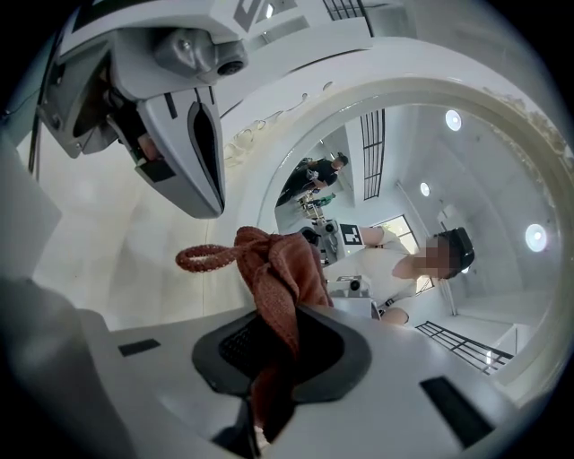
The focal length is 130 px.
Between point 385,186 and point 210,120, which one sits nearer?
point 210,120

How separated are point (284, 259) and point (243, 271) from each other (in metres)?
0.03

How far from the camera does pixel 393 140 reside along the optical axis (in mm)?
3317

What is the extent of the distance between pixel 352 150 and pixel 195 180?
4892 mm

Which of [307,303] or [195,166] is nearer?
[195,166]

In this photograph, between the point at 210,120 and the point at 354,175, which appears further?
the point at 354,175

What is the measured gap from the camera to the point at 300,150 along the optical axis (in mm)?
215

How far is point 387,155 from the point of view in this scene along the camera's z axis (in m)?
3.87

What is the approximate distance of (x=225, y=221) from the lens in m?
0.19

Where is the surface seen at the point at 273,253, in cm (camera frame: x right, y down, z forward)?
(-1.0, 1.6, 10.1)

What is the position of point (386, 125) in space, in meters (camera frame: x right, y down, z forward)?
(2.945, -3.190, 2.872)

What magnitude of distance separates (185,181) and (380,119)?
5.00 metres

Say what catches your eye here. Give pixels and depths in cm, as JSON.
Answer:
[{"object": "cloth", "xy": [277, 270], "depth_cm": 9.6}]

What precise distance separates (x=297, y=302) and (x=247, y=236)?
0.219 feet

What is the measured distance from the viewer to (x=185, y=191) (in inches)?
2.93

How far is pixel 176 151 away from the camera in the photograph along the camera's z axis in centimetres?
5.4

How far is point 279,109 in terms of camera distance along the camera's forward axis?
25.7cm

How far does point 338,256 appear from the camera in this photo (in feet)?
0.87
